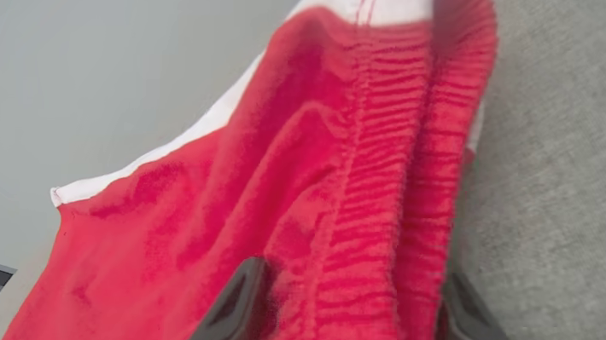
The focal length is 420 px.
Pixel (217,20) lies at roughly 56.2 cm from the camera.
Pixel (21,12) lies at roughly 54.8 cm from the camera.
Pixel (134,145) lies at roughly 69.3 cm from the camera.
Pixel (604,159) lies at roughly 7.5 cm from the camera.
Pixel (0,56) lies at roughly 58.4 cm from the camera.
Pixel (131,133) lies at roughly 68.0 cm from the camera.
